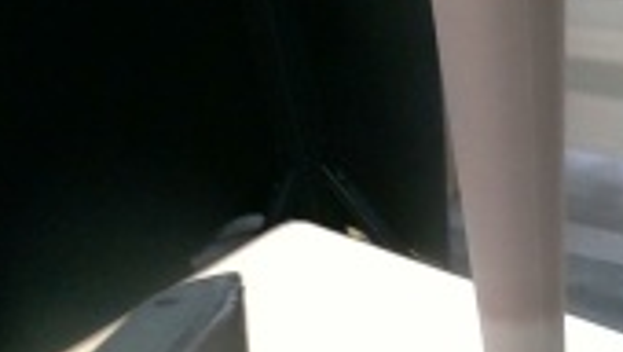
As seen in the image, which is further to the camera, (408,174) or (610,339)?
(408,174)

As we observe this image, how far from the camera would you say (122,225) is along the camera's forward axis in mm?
1733

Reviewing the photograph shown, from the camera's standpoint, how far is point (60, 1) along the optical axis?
157.6 cm

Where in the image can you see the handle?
(507, 199)

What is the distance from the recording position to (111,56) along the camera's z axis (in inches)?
65.27

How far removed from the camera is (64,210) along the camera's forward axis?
5.371ft

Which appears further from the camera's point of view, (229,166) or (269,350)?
(229,166)

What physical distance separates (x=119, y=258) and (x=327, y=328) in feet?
3.90

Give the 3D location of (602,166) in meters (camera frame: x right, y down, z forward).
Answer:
(0.822, -0.031, 2.170)

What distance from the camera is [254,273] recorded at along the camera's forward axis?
716 millimetres

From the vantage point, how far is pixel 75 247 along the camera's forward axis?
166.4 cm

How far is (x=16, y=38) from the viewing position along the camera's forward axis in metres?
1.53

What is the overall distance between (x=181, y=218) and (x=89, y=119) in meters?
0.30

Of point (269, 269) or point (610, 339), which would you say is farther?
point (269, 269)

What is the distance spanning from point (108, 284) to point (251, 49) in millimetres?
578

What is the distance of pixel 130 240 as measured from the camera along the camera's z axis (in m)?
1.75

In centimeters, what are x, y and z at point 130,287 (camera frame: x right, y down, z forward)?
(-37.5, 24.2, 176.7)

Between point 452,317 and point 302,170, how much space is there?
1.23 metres
